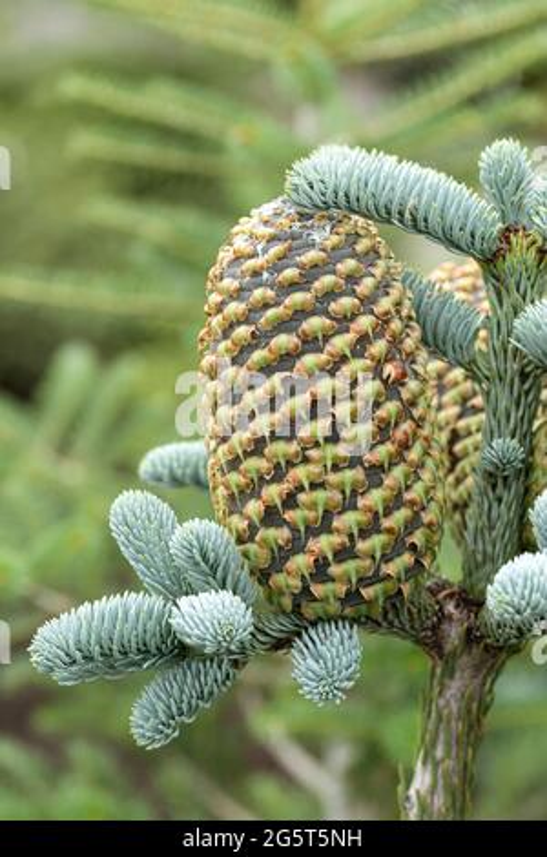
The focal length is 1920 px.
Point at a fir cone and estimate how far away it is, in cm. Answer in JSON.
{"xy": [307, 443], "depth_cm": 58.8}
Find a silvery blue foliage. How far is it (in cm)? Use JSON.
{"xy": [396, 197], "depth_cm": 58.1}
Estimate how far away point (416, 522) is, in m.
0.599
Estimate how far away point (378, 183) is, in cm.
58.0
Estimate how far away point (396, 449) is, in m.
0.592
